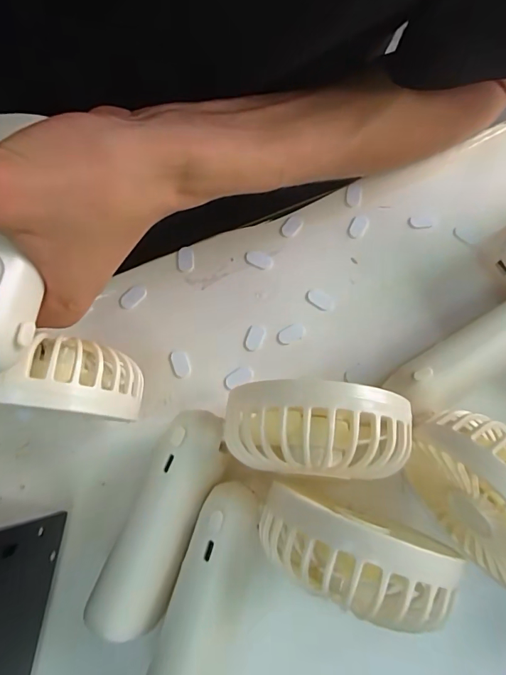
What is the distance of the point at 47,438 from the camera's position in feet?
0.820

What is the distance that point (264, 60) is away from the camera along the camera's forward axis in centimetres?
27.0

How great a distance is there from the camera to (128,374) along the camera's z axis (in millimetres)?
213

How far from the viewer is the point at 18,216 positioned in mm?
140

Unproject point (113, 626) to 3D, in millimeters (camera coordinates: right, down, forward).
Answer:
(-62, 129, 186)

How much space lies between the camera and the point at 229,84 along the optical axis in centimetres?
28.2

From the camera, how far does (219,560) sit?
19.2cm

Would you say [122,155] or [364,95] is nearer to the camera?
[122,155]

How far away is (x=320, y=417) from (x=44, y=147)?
0.161 meters

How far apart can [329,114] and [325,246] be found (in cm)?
8.8

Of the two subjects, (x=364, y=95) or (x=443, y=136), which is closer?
(x=364, y=95)

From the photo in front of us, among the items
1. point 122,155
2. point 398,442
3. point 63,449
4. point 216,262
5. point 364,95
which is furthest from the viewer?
point 216,262

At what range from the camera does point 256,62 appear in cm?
27.2

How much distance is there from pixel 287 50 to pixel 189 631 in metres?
0.326

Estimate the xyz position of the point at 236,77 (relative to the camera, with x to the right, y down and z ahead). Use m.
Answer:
(-0.011, -0.175, 0.279)

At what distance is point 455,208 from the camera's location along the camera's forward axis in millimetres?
291

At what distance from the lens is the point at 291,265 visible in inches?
10.97

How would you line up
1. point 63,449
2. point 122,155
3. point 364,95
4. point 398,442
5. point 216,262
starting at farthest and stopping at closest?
point 216,262
point 63,449
point 364,95
point 398,442
point 122,155

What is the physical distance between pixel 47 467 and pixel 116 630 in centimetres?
10.0

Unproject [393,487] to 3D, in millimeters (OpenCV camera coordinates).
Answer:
(83, 88, 244)

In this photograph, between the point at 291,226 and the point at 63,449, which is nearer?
the point at 63,449

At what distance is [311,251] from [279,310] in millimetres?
48

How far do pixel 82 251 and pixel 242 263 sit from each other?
13.4cm
